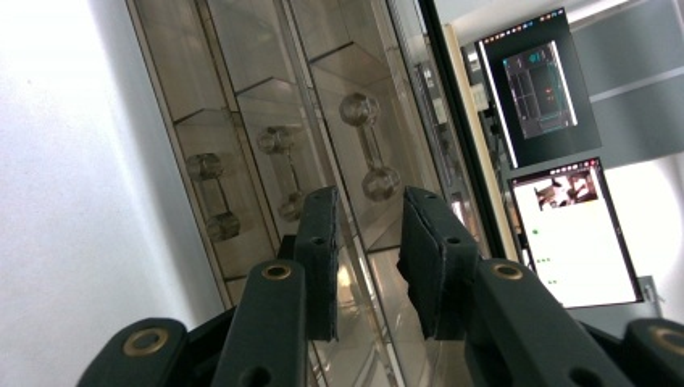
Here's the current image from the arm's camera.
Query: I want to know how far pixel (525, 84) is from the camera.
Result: about 5.2 ft
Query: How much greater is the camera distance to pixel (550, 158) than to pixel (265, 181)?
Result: about 4.9 ft
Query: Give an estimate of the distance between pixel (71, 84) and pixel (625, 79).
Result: about 6.6 ft
